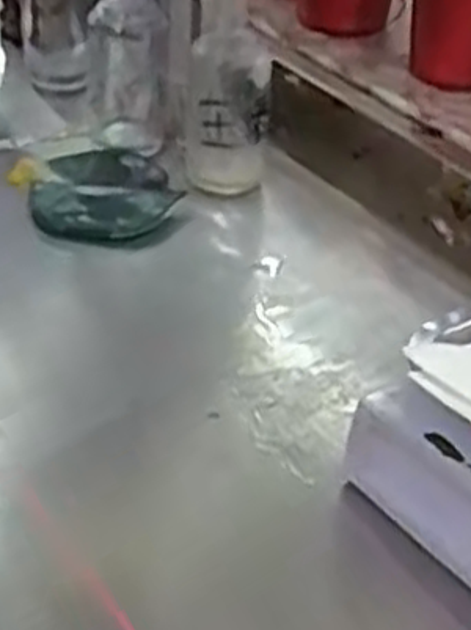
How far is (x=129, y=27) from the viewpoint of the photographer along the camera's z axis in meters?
0.704

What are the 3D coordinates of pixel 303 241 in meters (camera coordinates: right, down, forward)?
(0.044, -0.046, 0.668)

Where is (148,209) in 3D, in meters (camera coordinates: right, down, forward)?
(-0.053, -0.064, 0.652)

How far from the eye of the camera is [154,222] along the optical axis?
0.651m

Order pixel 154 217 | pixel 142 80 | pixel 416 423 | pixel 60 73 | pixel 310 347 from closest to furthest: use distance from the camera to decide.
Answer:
pixel 416 423, pixel 310 347, pixel 154 217, pixel 142 80, pixel 60 73

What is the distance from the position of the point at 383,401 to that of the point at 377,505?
0.049 m

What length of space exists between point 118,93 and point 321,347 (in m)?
0.275

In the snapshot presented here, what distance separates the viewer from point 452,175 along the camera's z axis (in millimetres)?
684

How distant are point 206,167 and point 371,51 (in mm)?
226

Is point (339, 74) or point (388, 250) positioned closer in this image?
point (388, 250)

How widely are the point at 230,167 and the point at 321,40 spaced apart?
190 mm

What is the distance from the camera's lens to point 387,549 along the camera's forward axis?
1.486 feet

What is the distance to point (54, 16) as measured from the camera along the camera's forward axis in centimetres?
85.9

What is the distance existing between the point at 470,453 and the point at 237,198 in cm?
33.9

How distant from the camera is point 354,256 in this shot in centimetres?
65.9

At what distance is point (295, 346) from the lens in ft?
1.851

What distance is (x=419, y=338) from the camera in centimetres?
45.9

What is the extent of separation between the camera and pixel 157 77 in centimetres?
73.8

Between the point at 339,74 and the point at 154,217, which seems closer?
the point at 154,217

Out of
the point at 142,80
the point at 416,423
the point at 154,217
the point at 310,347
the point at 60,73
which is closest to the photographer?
the point at 416,423

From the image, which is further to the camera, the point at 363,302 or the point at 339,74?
the point at 339,74

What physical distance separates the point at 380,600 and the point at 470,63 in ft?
1.577

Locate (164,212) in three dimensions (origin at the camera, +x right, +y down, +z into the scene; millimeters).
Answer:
(-44, -62, 656)
